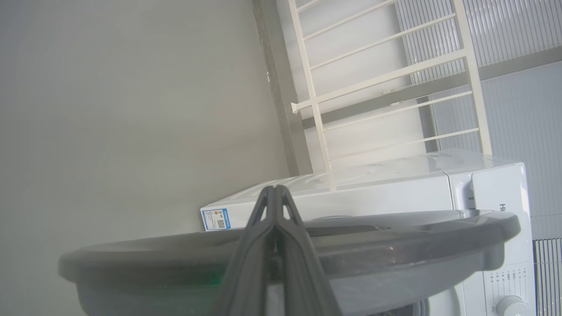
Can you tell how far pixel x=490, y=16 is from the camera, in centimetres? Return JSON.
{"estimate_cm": 83.0}

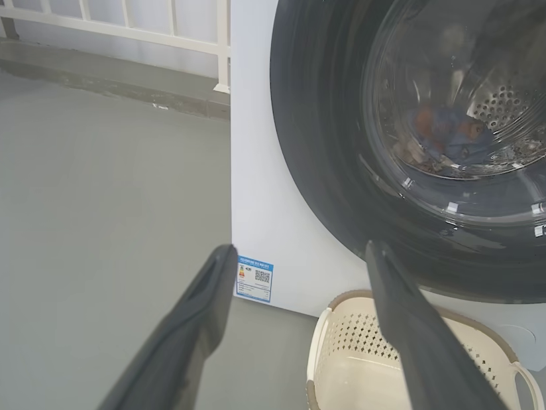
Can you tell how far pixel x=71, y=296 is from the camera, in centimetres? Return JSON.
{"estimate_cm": 61.3}

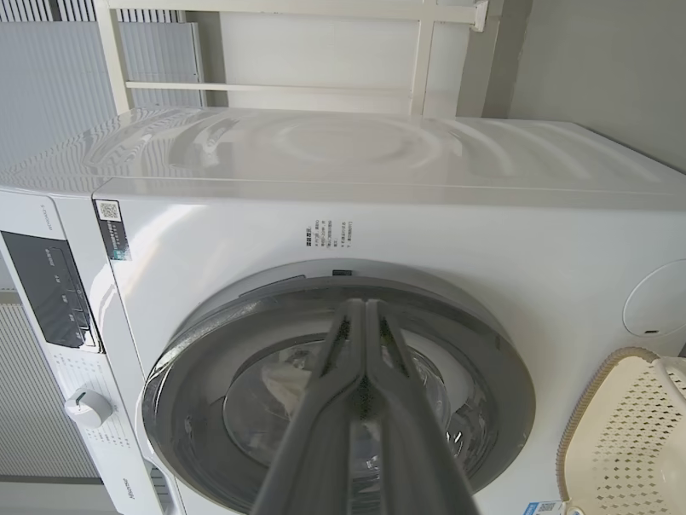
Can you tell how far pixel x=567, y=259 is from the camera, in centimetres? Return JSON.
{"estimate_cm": 41.5}

